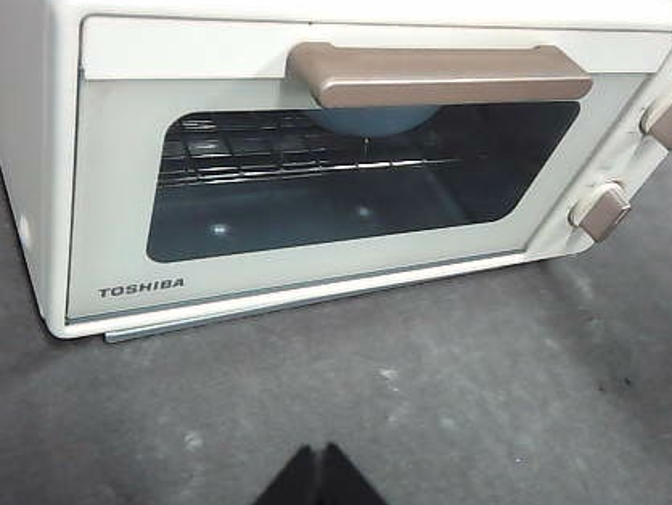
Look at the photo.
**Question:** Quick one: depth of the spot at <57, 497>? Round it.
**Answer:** approximately 33 centimeters

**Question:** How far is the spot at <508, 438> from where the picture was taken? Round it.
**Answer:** approximately 43 centimeters

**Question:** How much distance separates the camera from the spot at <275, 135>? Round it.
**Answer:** approximately 44 centimeters

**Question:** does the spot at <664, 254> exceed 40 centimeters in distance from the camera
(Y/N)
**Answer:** Y

